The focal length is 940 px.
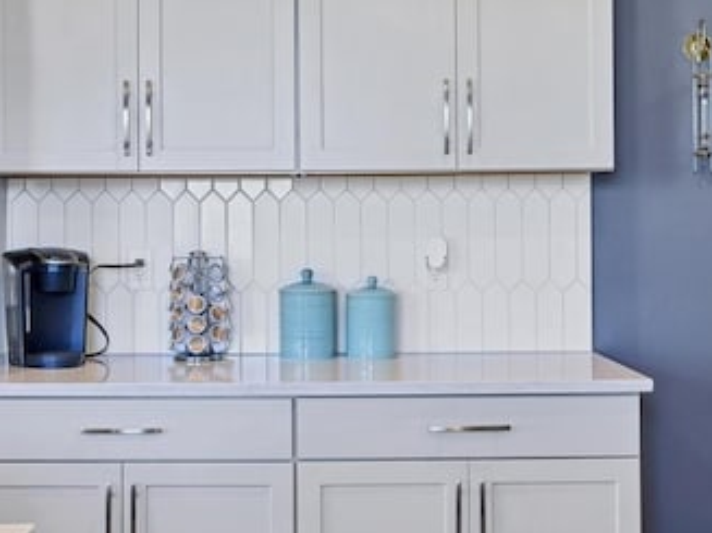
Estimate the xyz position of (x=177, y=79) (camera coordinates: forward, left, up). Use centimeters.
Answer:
(237, 46, 48)

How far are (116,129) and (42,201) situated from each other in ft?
1.36

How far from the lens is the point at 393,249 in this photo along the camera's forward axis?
2692 millimetres

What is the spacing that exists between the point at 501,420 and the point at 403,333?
1.90ft

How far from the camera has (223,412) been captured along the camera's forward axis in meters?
2.14

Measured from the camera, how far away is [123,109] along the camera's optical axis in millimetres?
2364

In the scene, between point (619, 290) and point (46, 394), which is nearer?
point (46, 394)

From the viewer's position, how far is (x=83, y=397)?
2.12 m

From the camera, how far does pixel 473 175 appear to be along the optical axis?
8.80 feet

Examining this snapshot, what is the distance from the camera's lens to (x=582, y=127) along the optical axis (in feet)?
7.93

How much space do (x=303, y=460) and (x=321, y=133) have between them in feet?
2.68

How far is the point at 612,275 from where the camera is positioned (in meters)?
2.69

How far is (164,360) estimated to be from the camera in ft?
8.42

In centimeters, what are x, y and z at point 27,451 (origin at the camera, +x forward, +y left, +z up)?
(213, 75, -42)

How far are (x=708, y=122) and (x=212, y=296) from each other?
146 centimetres

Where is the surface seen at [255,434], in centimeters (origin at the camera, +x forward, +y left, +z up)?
(214, 23, -38)

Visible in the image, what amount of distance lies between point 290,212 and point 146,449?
2.76 ft

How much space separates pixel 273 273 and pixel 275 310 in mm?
106

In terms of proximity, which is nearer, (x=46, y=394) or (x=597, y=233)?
(x=46, y=394)

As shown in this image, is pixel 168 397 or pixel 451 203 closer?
pixel 168 397

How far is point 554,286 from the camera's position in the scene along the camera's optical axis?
8.88ft
